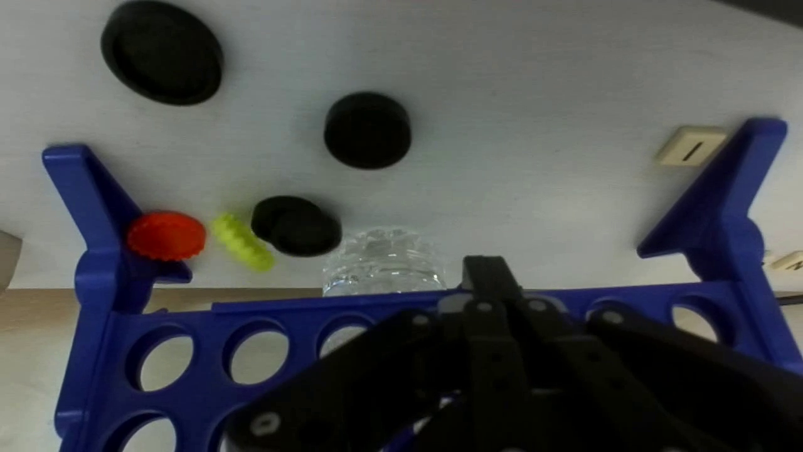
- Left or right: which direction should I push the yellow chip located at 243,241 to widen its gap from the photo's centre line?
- left
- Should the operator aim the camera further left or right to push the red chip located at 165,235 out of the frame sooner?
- right
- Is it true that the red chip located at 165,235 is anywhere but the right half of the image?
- yes
